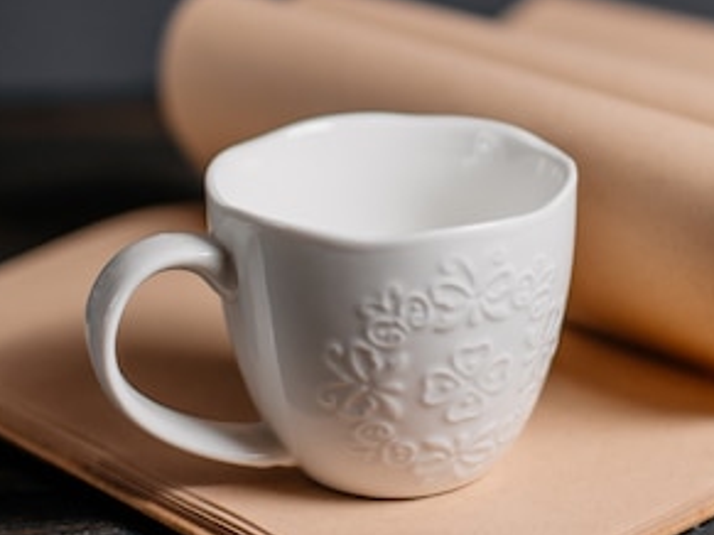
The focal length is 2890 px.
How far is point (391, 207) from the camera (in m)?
0.725
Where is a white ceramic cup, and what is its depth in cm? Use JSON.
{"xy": [366, 295], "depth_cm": 64.0}
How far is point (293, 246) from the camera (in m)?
0.641
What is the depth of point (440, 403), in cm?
65.3
